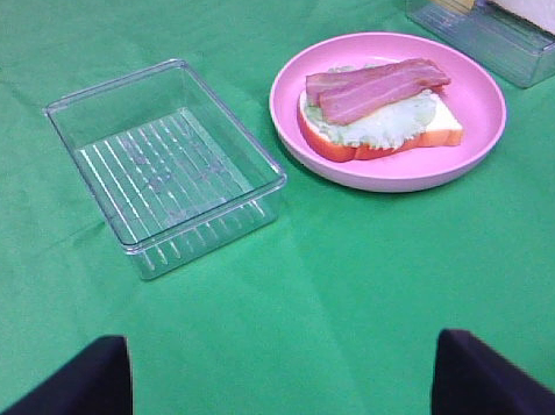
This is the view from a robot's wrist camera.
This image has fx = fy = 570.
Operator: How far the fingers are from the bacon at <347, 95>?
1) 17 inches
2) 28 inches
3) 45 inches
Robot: 1) 17 inches
